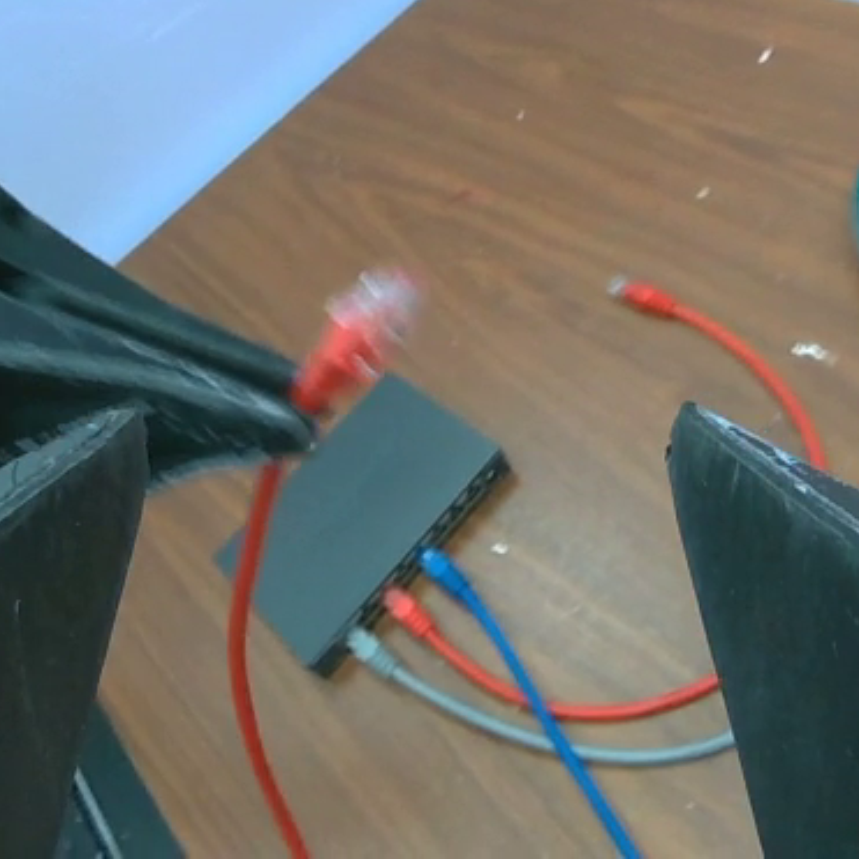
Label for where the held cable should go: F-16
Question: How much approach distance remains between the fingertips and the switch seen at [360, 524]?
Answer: Approx. 6.3 inches.

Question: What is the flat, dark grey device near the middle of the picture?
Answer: A network switch

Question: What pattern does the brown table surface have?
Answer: Wood grain

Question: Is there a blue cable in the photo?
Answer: Yes, there is a blue cable.

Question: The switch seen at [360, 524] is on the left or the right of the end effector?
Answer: Left.

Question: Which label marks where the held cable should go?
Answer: The held cable should go to F-16.

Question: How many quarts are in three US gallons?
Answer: 12 quarts

